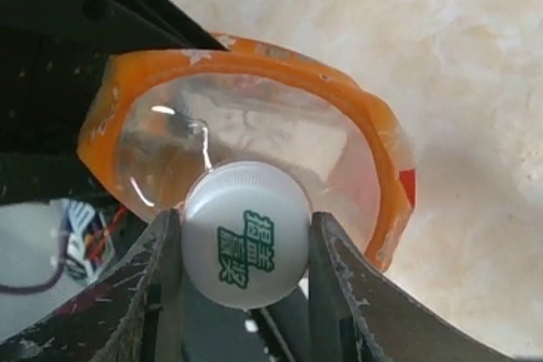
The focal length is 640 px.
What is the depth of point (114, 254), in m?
0.51
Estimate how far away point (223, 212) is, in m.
0.14
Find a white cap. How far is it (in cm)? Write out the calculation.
Location: (248, 211)
Edges: (240, 308), (250, 163)
Size in pixels = √((250 − 240)² + (308 − 163)²) = 145 px
Physical size ≈ 3.2 cm
Depth = focal length × physical size / size in pixels = 640 × 3.2 / 145 = 14.1 cm
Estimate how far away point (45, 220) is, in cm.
62.9
